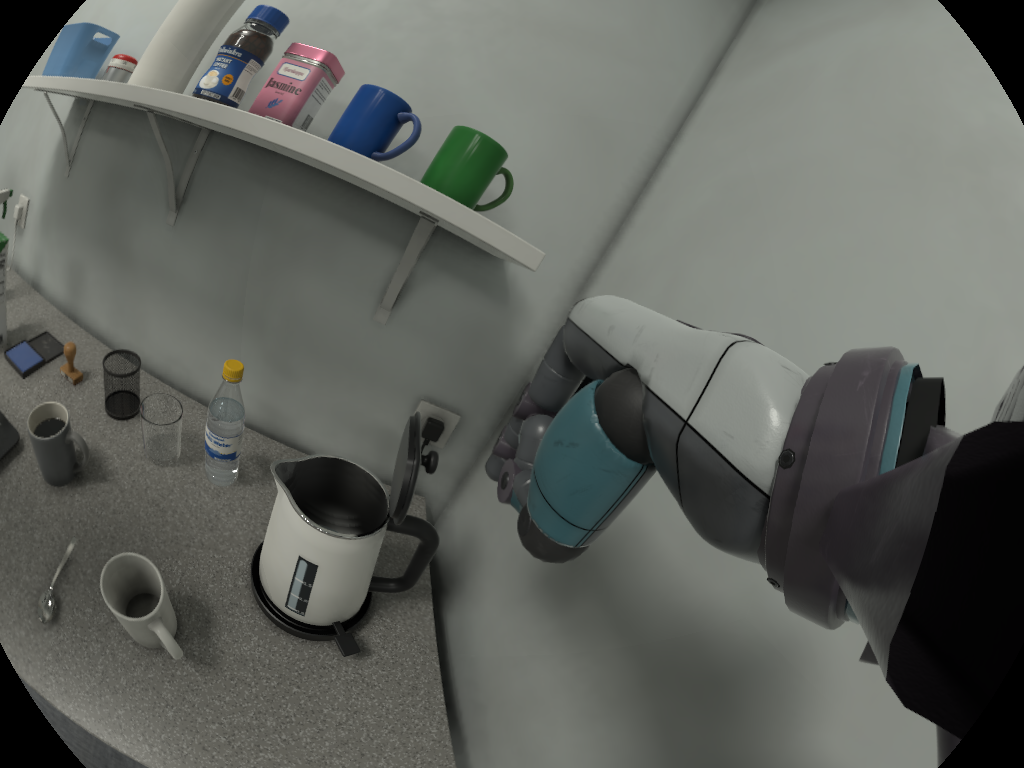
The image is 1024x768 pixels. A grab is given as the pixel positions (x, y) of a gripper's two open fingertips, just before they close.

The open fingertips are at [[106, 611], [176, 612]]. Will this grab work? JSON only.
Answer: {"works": true}

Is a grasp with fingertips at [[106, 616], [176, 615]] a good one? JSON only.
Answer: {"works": true}

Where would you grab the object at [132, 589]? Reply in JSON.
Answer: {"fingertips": [[106, 610], [175, 609]]}

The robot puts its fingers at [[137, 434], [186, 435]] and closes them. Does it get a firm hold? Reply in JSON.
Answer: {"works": true}

